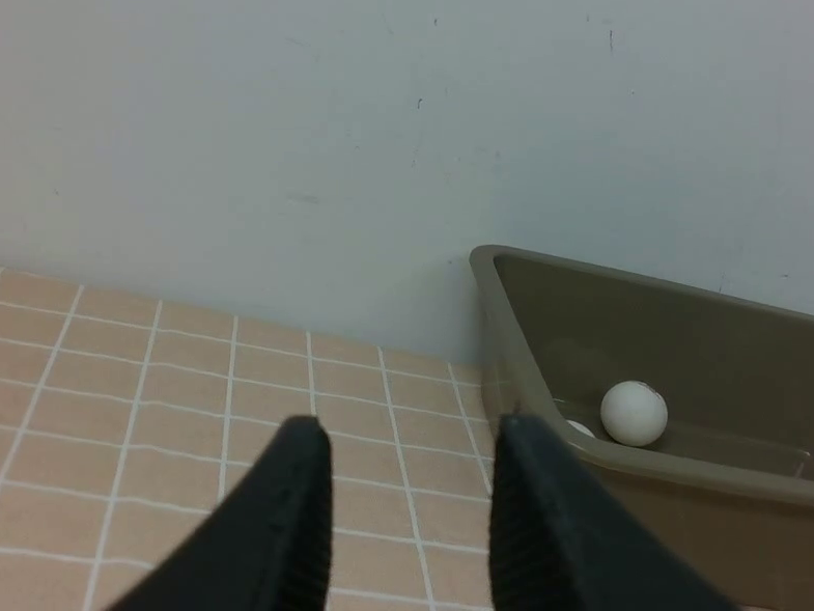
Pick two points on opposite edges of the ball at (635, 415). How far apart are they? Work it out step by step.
Physical size ≈ 4.0 cm
Opposite edges: (609, 390), (657, 437)
Size in the image = √((657 − 609)² + (437 − 390)²) = 67 px
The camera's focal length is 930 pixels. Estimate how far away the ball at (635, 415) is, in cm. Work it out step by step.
Depth = focal length × physical size / size in the image = 930 × 4.0 / 67 = 55.5 cm
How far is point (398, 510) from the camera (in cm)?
47.0
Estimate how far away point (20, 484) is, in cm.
41.3
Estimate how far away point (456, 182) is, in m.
0.59
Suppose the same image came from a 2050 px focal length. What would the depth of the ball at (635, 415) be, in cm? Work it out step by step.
Depth = focal length × physical size / size in the image = 2050 × 4.0 / 67 = 122.4 cm
